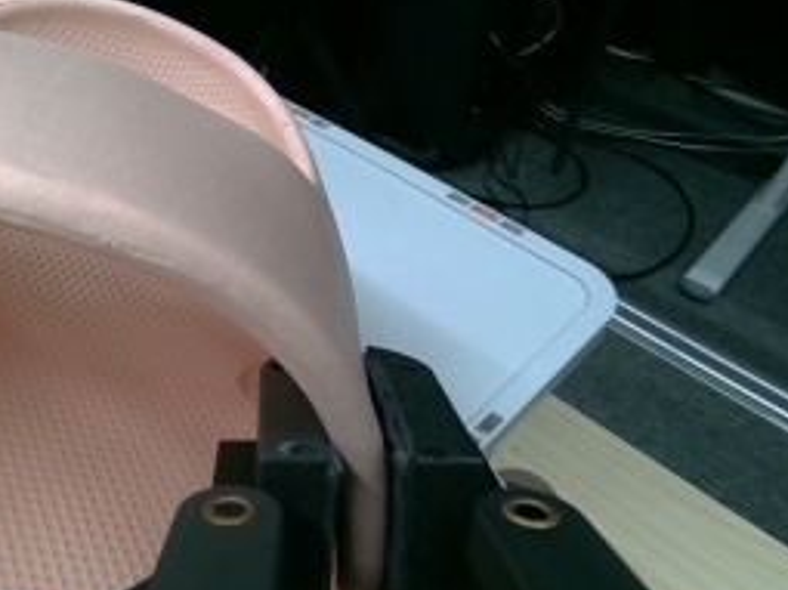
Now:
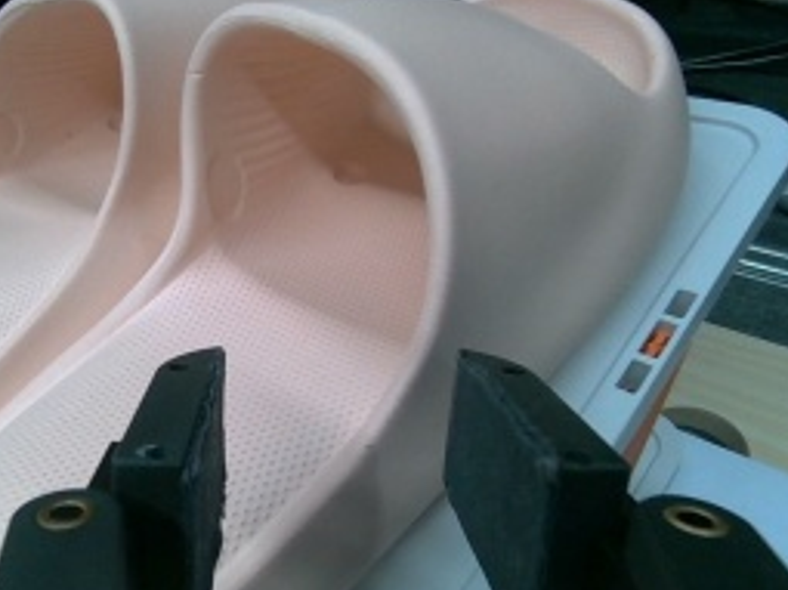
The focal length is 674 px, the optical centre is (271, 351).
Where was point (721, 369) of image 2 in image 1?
[559, 442]
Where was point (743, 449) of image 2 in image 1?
hidden
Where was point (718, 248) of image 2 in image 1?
[528, 382]
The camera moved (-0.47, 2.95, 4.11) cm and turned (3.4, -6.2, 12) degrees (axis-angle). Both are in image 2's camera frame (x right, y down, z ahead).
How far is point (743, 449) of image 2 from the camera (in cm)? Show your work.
In image 1: hidden, so can't triangulate
Depth ≈ 33.4 cm
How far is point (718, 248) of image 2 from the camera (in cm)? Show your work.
In image 1: (528, 382)
Lens distortion: small
With the camera's turn undone = (528, 382) rotated by (-3.4, 6.2, -12) degrees = (621, 360)
Disparity in y = 360 - 248 = 112 px
Pixels from centre = 360 - 351 = 9 px
Depth = (focal length * move down - pixels from centre * move ahead) / disparity = (674 * 2.95 - 9 * 4.11) / 112 = (1988.3 - 36.99) / 112 = 1951.31 / 112 = 17.4 cm
